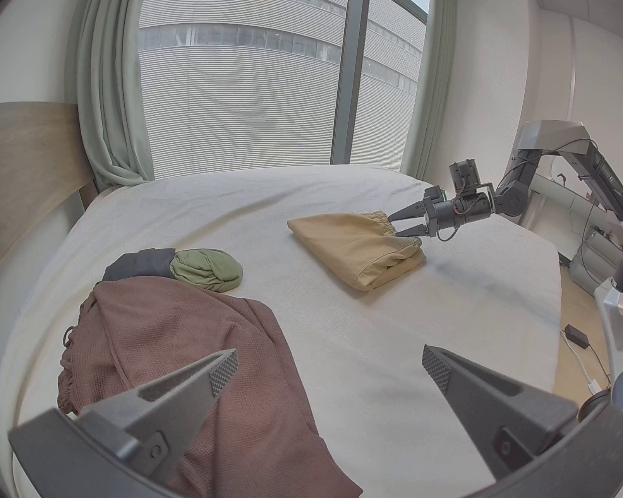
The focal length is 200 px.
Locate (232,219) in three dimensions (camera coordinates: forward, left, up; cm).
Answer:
(53.0, 21.6, 8.0)

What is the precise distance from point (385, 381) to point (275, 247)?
0.330 m

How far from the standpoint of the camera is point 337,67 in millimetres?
1153

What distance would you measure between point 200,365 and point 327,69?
5.583 ft

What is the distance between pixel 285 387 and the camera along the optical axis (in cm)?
20.0

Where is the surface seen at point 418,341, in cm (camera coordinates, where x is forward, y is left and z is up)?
(26.1, -16.1, -14.0)

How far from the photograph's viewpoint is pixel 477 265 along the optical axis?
428mm

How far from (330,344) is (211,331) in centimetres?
15.5

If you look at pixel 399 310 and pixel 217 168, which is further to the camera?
pixel 217 168

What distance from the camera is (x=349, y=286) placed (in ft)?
1.164

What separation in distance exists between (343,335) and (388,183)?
3.249 ft

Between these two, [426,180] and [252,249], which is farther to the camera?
[426,180]

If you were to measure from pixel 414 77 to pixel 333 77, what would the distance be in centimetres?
85.5

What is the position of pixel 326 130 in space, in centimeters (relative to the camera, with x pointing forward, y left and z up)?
(139.2, -10.8, 90.6)

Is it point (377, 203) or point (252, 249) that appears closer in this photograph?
point (252, 249)

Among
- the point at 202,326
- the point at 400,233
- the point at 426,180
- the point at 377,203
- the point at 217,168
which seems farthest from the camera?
the point at 426,180

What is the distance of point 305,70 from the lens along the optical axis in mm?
1074

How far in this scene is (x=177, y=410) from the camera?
0.162 ft

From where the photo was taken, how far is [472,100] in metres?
1.247

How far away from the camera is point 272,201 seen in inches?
25.82

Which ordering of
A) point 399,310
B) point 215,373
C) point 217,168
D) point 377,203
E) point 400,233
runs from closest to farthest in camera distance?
1. point 215,373
2. point 399,310
3. point 400,233
4. point 377,203
5. point 217,168

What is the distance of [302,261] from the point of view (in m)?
0.406

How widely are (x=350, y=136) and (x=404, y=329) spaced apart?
1482 millimetres
